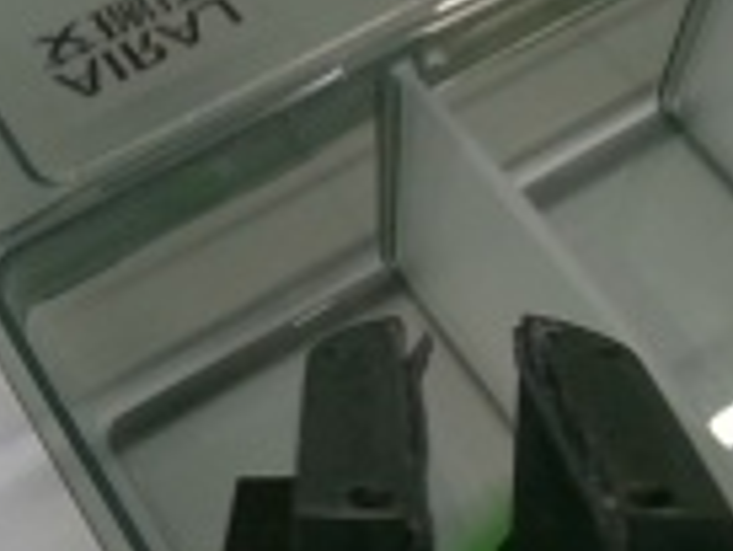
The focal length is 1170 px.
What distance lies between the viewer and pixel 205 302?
156 mm

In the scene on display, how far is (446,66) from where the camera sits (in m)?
0.137

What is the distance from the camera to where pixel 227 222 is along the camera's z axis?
161 mm

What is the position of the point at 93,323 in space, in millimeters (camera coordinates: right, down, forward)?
(-36, 7, 154)

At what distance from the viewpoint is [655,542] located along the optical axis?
0.062 metres

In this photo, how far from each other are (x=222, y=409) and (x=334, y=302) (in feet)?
0.069

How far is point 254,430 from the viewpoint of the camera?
0.489 ft

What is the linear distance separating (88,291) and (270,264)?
25 mm

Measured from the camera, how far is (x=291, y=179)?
0.536 feet

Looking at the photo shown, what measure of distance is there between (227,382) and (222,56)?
0.149 ft

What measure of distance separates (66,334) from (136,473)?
0.022 meters

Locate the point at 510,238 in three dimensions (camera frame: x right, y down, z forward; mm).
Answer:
(15, -4, 121)

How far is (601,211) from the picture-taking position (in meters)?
0.165

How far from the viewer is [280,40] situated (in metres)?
0.170

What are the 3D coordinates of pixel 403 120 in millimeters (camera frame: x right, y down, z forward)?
(4, -17, 131)

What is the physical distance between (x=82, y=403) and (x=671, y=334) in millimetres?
78

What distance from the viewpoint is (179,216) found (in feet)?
0.432
